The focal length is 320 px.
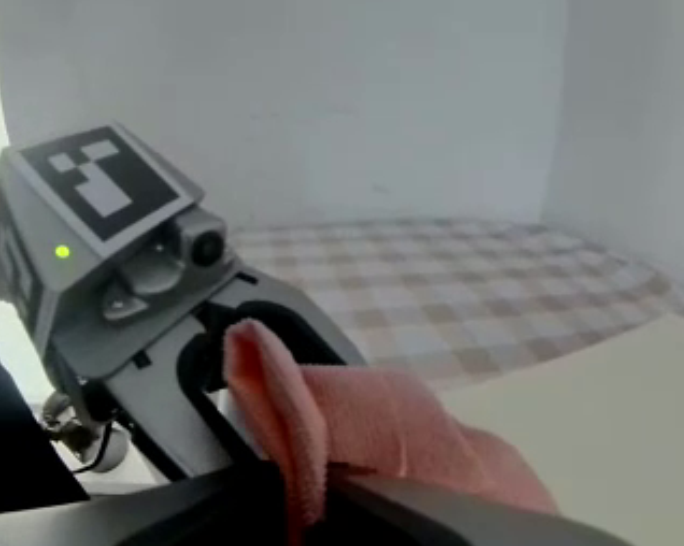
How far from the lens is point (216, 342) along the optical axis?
0.155m

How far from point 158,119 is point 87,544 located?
62.0cm

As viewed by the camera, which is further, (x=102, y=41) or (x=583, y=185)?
(x=583, y=185)

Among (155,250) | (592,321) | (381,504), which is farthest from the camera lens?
(592,321)

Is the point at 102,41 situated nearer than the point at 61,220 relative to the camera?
No

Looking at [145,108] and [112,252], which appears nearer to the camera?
[112,252]

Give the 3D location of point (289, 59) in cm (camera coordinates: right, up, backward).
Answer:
(-8.2, 36.9, -50.4)

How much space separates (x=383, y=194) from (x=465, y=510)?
0.609 meters

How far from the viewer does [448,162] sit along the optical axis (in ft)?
2.093

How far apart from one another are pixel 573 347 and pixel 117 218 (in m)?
0.385

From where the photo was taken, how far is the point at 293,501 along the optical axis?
0.283ft

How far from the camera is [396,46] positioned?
53.0 centimetres

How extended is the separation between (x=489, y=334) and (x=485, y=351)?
0.029m

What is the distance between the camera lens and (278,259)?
1.441ft

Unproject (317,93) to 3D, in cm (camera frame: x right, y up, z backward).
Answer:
(-3.8, 31.7, -53.9)

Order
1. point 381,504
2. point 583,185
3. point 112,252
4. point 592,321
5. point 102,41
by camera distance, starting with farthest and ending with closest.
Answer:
1. point 583,185
2. point 102,41
3. point 592,321
4. point 112,252
5. point 381,504

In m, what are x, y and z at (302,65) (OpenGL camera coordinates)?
(-0.061, 0.360, -0.514)

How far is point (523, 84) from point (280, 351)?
2.505 feet

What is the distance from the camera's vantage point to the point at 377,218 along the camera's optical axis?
0.647 m

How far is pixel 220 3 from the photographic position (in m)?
0.431

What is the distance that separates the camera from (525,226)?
2.112 feet

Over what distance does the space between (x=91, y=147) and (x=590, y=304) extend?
51.1 cm

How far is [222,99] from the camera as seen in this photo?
508mm
